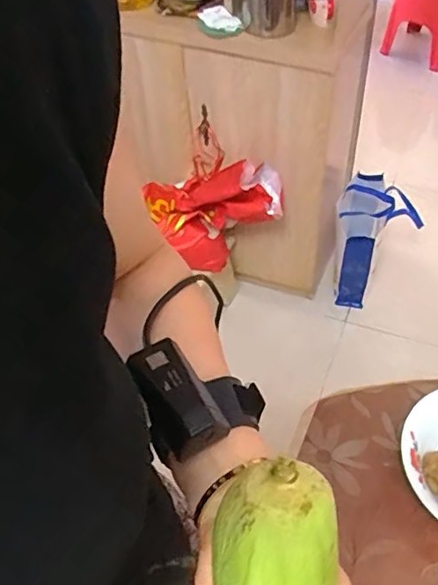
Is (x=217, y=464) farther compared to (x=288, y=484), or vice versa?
(x=217, y=464)

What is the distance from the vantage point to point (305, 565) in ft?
0.649

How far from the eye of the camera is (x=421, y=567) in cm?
48.9

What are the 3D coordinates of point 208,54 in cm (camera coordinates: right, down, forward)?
(-1.8, -57.6, 135.4)

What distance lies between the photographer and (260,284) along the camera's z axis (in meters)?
1.784

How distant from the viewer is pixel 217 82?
1382mm

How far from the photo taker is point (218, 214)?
1500mm

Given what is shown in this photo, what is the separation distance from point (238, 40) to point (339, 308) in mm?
863

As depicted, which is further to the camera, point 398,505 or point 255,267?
point 255,267

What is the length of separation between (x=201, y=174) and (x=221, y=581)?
1389 mm

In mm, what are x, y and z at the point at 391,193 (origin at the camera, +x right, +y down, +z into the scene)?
(583, -331, 1743)

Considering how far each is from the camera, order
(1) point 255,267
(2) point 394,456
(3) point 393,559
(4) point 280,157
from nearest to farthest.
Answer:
(3) point 393,559 → (2) point 394,456 → (4) point 280,157 → (1) point 255,267

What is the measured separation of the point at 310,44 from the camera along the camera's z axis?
1248mm

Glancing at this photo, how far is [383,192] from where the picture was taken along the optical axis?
1.799 m

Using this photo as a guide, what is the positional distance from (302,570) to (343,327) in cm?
155.8

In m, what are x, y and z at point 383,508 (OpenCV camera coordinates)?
(0.176, 0.231, 0.540)

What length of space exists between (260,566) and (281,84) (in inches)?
50.58

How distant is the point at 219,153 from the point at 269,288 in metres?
0.492

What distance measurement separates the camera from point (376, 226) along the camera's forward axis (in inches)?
64.99

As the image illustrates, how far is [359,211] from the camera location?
1715mm

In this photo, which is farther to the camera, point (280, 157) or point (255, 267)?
point (255, 267)

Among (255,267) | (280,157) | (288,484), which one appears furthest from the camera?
(255,267)

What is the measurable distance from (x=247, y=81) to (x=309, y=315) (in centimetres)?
74.7
